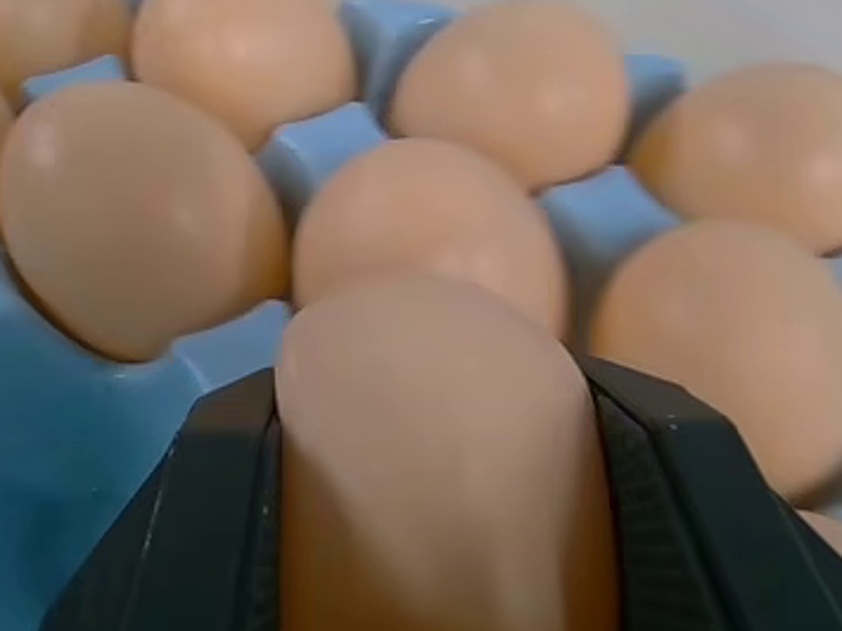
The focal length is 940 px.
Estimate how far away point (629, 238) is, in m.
0.15
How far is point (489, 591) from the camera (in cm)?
7.4
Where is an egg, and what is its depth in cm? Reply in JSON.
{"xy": [141, 214], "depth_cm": 12.8}
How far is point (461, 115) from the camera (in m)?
0.16
